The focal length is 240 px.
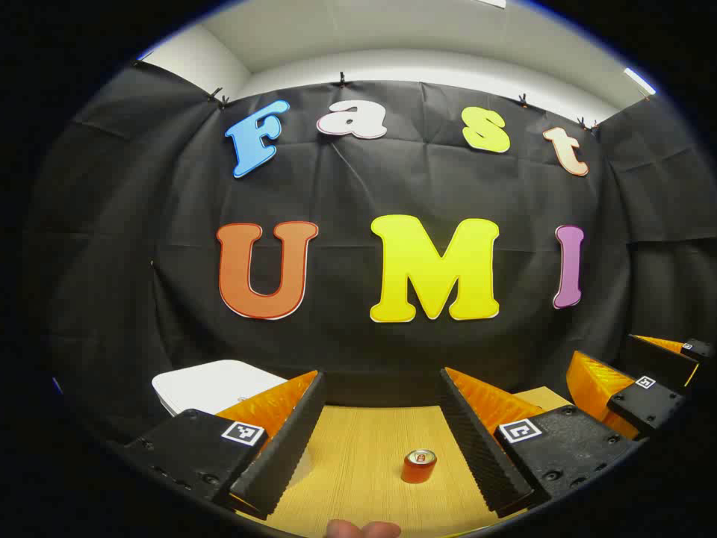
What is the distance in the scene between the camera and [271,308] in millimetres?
595

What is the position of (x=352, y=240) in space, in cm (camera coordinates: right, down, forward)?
(-1.5, -8.3, 60.2)

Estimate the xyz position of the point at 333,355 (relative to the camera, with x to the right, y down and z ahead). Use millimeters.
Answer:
(-69, 253, 582)

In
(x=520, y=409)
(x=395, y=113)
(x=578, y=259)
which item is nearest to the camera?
(x=520, y=409)

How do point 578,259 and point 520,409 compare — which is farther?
point 578,259

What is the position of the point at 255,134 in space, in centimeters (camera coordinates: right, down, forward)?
(-38.1, -54.0, 66.7)

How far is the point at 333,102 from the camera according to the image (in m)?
0.68

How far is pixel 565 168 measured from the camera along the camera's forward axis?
535 mm

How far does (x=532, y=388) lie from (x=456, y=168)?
855mm

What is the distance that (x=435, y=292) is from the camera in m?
0.56

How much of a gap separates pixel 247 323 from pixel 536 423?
0.67 meters

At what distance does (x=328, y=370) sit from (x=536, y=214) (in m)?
0.79

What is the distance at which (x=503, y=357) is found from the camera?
1.773ft

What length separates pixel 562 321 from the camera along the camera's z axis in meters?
0.53

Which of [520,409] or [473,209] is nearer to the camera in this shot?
[520,409]

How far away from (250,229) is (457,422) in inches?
26.85

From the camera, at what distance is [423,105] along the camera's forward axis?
64.5 centimetres

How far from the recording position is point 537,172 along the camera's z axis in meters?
0.56

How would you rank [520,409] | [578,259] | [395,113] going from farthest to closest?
[395,113] → [578,259] → [520,409]

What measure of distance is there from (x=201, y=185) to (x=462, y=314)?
3.070ft

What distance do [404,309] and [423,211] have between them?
0.965ft

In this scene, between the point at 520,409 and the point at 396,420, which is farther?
the point at 396,420

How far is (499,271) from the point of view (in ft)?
1.79
